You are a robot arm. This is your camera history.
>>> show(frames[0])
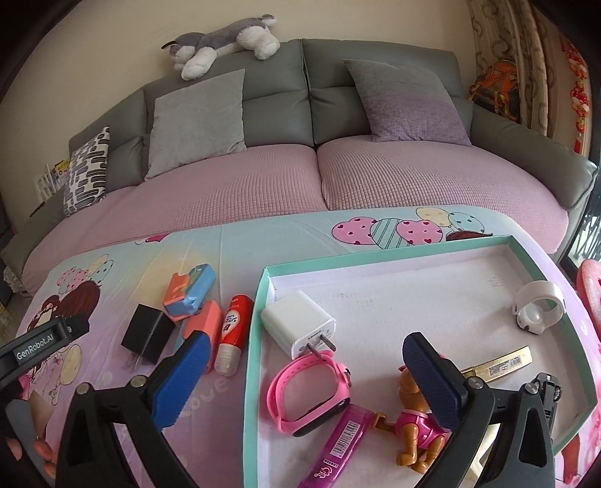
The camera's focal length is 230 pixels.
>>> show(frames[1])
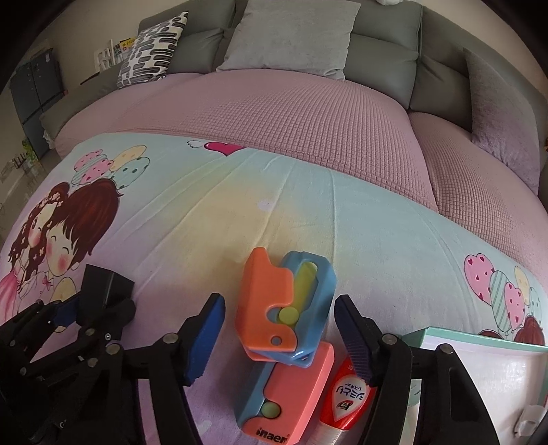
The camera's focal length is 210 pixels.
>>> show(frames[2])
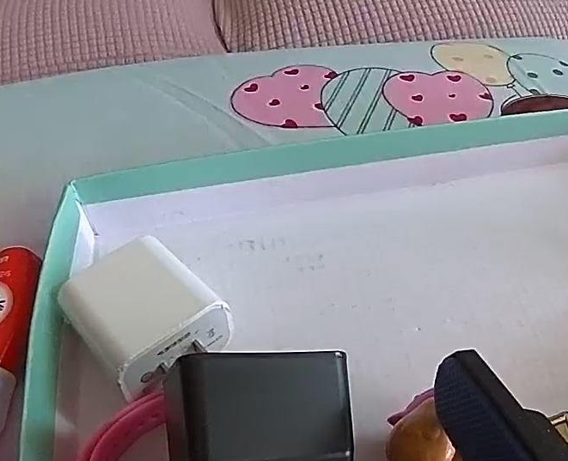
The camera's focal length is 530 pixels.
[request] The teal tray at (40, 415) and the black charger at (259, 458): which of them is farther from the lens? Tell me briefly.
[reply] I'd go with the teal tray.
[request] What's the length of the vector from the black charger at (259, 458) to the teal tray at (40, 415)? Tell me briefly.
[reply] About 7.4 centimeters.
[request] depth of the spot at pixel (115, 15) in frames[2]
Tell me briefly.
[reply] The spot at pixel (115, 15) in frames[2] sits about 39.2 centimeters away.
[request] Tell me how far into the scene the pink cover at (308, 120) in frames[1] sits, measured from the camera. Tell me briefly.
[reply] Roughly 28.5 centimeters from the viewpoint.
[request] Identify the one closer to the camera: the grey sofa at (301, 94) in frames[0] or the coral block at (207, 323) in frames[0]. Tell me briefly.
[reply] The coral block.
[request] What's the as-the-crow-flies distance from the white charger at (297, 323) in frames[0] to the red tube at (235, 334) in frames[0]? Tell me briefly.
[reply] I get 5.6 centimeters.
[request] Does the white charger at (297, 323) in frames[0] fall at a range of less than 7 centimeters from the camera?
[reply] Nope.
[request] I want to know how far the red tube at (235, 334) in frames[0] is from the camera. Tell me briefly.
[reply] That's 17.8 centimeters.
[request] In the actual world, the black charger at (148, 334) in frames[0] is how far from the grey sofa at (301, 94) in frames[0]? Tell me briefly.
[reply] Straight line: 94.5 centimeters.
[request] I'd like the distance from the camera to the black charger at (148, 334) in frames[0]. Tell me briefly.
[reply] Maybe 17.4 centimeters.
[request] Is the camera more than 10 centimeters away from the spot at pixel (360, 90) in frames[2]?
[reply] Yep.
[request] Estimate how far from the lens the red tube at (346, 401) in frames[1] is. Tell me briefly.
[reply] Its depth is about 8.8 centimeters.
